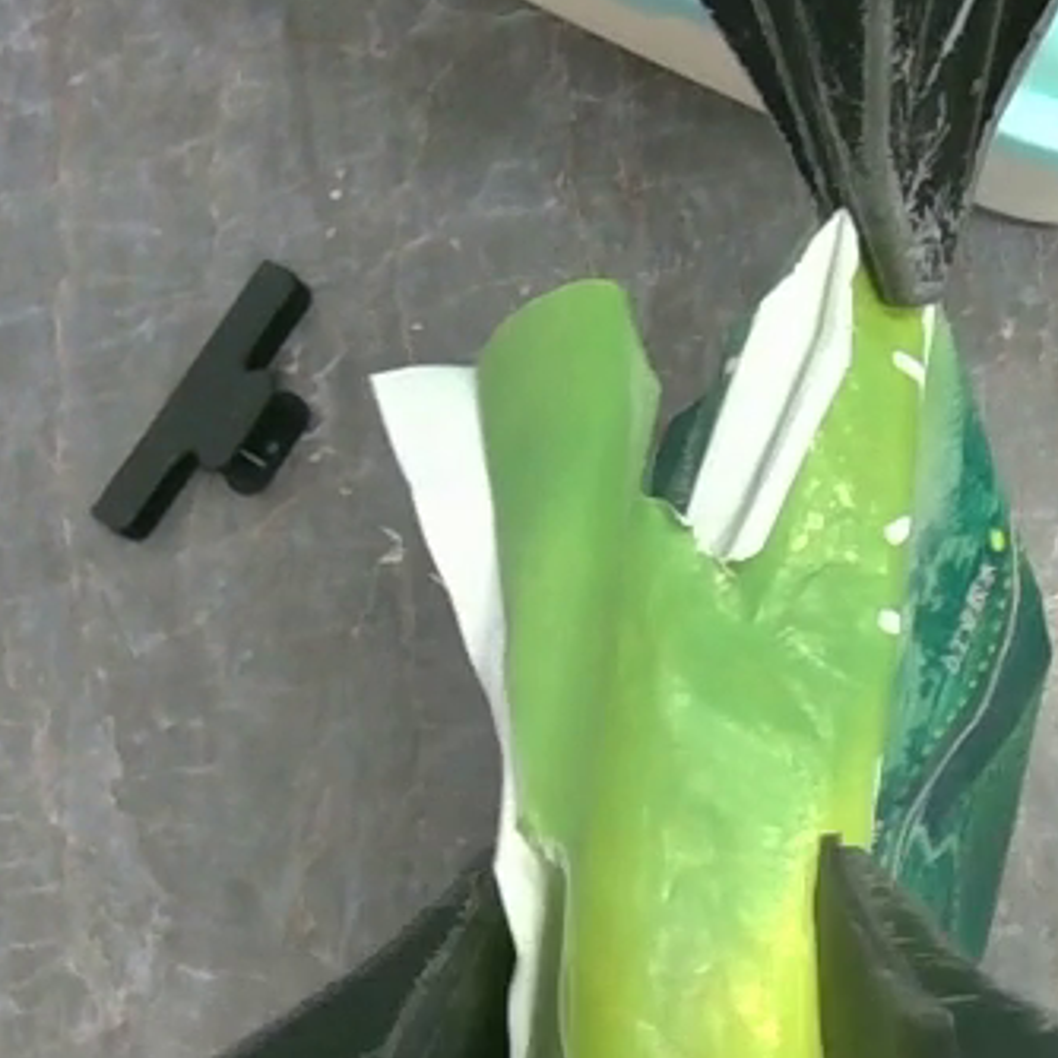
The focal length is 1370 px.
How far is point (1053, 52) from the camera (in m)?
0.322
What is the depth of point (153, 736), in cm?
43.2
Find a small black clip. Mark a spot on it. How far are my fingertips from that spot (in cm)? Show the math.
Where the fingertips would meet: at (674, 878), depth: about 14.9 cm
Small black clip: at (235, 419), depth: about 42.4 cm
Ahead = object depth - fingertip depth = 42.4 - 14.9 = 27.5 cm
Right of the fingertips: about -13.9 cm
Down from the fingertips: about -10.8 cm
Distance = sqrt(ahead^2 + right^2 + down^2) = sqrt(27.5^2 + (-13.9)^2 + (-10.8)^2) = 32.7 cm
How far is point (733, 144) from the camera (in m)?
0.439
